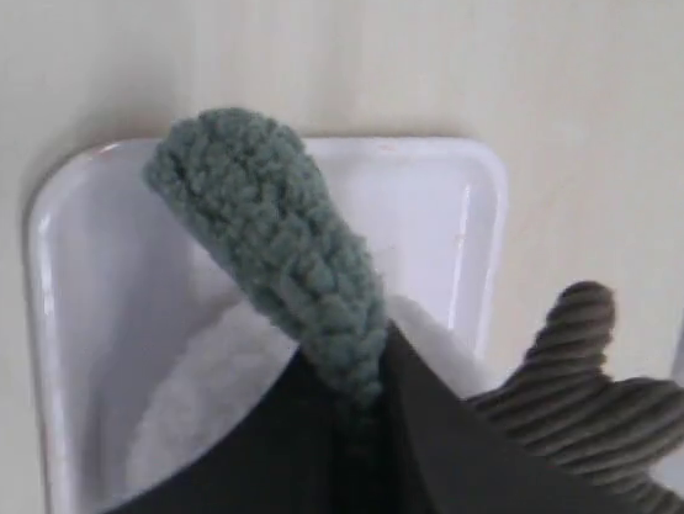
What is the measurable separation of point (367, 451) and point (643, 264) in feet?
1.106

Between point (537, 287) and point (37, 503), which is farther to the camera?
point (537, 287)

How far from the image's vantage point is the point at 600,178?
0.330m

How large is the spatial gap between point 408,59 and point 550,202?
0.400 ft

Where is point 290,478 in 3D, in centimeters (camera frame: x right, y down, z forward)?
(-0.5, 2.3, 6.5)

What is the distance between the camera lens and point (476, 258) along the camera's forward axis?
29.0 centimetres

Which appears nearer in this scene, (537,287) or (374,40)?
(374,40)

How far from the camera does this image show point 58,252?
0.184 m

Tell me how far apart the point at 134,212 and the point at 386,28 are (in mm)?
114

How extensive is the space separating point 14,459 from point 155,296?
2.65 inches

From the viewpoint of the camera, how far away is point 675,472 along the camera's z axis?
461 millimetres

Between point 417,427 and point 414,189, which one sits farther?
point 414,189

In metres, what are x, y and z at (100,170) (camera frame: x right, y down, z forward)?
(-0.073, -0.026, 0.182)

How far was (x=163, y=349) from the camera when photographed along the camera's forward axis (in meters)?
0.215

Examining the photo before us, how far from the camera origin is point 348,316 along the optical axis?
3.99 inches

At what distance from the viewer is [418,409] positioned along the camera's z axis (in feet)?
0.272

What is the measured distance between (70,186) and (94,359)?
59 millimetres

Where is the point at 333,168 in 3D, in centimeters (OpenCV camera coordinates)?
(-0.3, -3.4, 23.1)

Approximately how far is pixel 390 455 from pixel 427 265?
0.195m

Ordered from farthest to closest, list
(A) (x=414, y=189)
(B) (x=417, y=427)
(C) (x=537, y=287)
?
(C) (x=537, y=287) > (A) (x=414, y=189) > (B) (x=417, y=427)

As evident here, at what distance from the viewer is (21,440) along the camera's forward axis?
199mm

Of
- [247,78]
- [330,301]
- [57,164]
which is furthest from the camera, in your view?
[247,78]

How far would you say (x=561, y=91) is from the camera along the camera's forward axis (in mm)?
291
